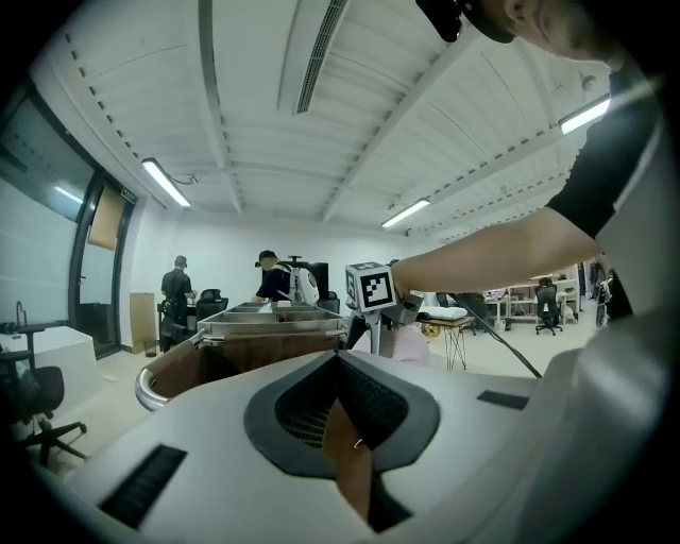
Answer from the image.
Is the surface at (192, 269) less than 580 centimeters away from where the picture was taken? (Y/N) Y.
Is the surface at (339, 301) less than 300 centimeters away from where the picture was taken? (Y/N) N.
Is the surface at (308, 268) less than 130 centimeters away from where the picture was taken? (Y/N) N.
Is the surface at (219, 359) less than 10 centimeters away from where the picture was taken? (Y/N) N.
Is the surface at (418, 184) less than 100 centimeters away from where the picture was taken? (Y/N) N.
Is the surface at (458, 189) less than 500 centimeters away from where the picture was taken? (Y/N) Y.
